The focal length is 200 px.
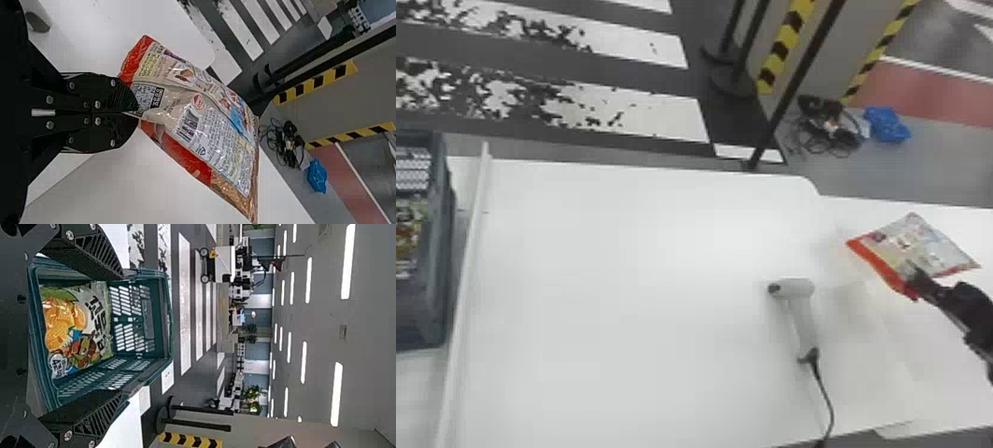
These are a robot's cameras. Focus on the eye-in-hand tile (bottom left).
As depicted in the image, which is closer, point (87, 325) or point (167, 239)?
point (87, 325)

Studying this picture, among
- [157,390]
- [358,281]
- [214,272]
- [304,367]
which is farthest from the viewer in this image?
[304,367]

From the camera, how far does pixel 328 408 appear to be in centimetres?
408.1

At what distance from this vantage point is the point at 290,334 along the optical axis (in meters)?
8.238

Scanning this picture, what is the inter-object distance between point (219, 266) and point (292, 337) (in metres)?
4.919

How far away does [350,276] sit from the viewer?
335.9cm

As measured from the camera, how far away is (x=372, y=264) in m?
2.801

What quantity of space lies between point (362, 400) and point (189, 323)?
2.885 metres

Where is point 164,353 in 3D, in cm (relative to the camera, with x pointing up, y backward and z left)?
(-4.2, -46.4, 7.6)

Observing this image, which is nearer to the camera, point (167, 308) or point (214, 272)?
point (167, 308)

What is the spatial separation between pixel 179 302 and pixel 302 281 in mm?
5036

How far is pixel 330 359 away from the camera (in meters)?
4.036

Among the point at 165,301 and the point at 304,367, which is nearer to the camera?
the point at 165,301

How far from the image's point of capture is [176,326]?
9.937 feet

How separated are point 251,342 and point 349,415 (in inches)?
349.93

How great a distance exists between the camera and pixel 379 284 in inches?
103.24

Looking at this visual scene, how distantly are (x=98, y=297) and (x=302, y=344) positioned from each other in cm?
669.7

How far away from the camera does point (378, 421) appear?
2.545m

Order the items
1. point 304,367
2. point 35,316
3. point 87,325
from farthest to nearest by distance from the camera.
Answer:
point 304,367
point 87,325
point 35,316

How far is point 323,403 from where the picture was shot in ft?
14.151

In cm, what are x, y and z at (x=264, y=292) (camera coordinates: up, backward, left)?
(236.7, -1124.4, -370.6)

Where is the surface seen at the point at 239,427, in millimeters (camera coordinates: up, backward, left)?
(-1242, -2719, -559)

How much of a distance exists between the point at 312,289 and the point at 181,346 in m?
4.232
